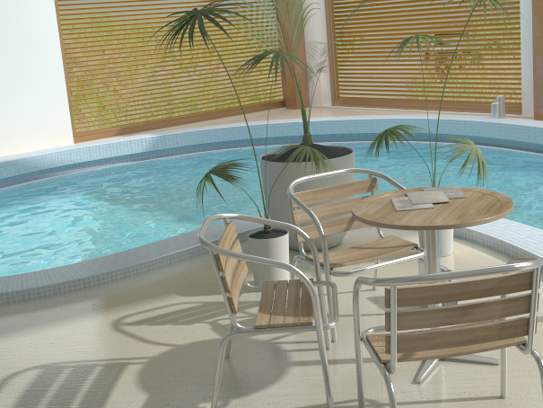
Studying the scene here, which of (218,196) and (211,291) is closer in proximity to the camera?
(211,291)

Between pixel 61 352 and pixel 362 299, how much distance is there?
163 centimetres

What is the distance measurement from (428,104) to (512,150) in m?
2.60

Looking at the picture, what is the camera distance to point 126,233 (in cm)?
742

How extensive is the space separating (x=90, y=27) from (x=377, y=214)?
377 inches

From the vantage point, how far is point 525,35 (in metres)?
10.3

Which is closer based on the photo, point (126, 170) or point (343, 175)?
point (343, 175)

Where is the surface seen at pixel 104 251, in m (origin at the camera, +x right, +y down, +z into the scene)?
(-1.43, 0.40, 6.88)

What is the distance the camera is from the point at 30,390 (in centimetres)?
370

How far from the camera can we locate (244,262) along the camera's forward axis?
372cm

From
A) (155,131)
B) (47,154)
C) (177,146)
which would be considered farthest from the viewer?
(155,131)

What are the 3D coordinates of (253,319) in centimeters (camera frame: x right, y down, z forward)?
(-10, 62, 431)

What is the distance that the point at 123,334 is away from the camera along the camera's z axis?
426 cm

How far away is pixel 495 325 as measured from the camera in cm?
272

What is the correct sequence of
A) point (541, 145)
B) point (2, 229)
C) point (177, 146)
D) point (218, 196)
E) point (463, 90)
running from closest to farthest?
1. point (2, 229)
2. point (218, 196)
3. point (541, 145)
4. point (177, 146)
5. point (463, 90)

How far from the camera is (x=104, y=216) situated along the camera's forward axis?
818cm

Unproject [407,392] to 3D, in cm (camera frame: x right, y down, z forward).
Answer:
(57, 79, 334)

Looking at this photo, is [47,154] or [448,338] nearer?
[448,338]

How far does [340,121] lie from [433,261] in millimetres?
8009

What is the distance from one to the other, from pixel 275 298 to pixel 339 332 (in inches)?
24.7

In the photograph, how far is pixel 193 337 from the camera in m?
4.14

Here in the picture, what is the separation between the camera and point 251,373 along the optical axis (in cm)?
366

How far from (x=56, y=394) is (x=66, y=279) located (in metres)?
1.50
